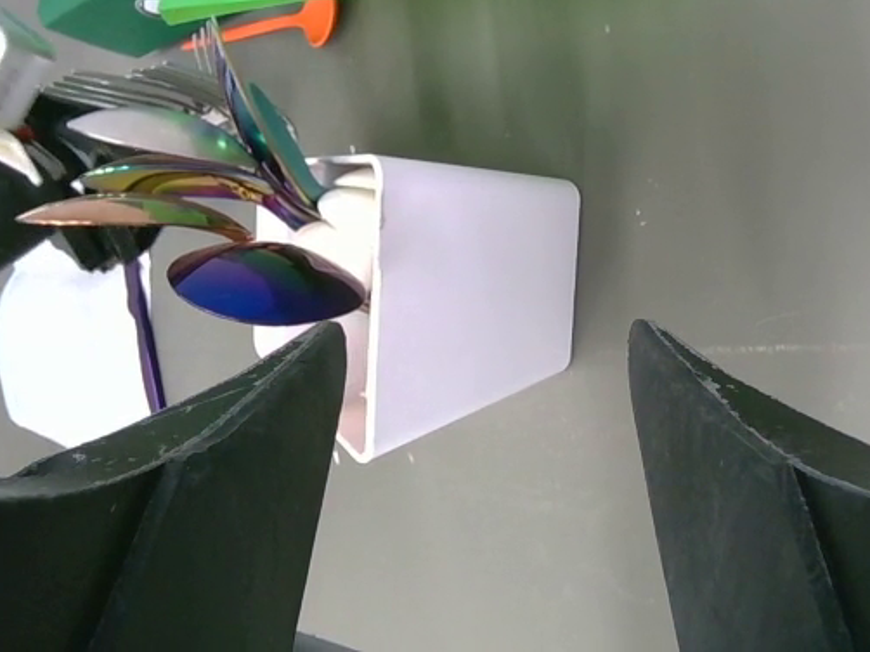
To reach the orange spoon, the hand has to go left.
The approach depth from the fingertips to the orange spoon is about 27.2 centimetres.
